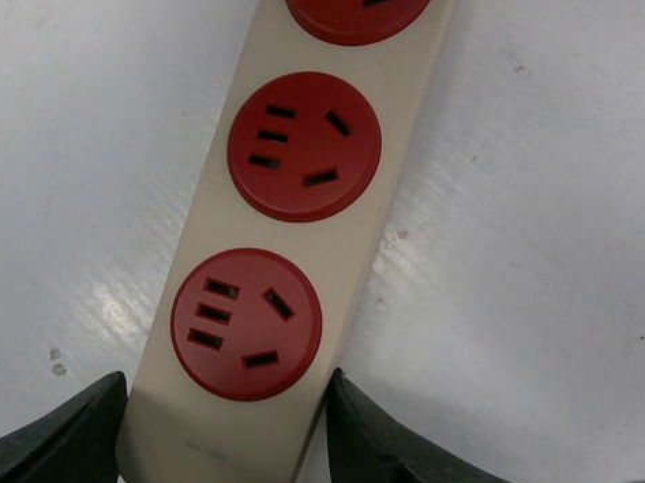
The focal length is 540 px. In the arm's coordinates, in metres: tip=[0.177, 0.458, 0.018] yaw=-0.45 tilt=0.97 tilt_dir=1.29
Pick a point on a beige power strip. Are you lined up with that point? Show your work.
Beige power strip: at (216, 456)
Spot straight below the gripper: (225, 389)
Gap right in the image ≈ 0.004 m
Gap up in the image ≈ -0.015 m
Image right, in the arm's axes = (cos(yaw), sin(yaw)) = (cos(-0.45), sin(-0.45)) = (0.900, -0.435)
Image up, in the arm's axes = (-sin(yaw), cos(yaw)) = (0.435, 0.900)
Move = gap right × image right + gap up × image up = 0.004 × (0.900, -0.435) + (-0.015) × (0.435, 0.900) = (-0.003, -0.015) m
New position = tip + move = (0.177, 0.458) + (-0.003, -0.015) = (0.174, 0.443) m
Distance to move = √((-0.003)² + (-0.015)²) = 0.015 m
Lined up (within 0.02 m)? 0.015 < 0.02, so yes
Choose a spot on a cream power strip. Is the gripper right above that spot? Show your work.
Cream power strip: at (307, 154)
Spot straight below the gripper: (225, 389)
Gap right in the image ≈ 0.026 m
Gap up in the image ≈ 0.056 m
Image right, in the arm's axes = (cos(yaw), sin(yaw)) = (cos(-0.45), sin(-0.45)) = (0.900, -0.435)
Image up, in the arm's axes = (-sin(yaw), cos(yaw)) = (0.435, 0.900)
Move = gap right × image right + gap up × image up = 0.026 × (0.900, -0.435) + 0.056 × (0.435, 0.900) = (0.048, 0.039) m
New position = tip + move = (0.177, 0.458) + (0.048, 0.039) = (0.225, 0.497) m
Distance to move = √(0.048² + 0.039²) = 0.062 m
Lined up (within 0.02 m)? 0.062 ≥ 0.02, so no
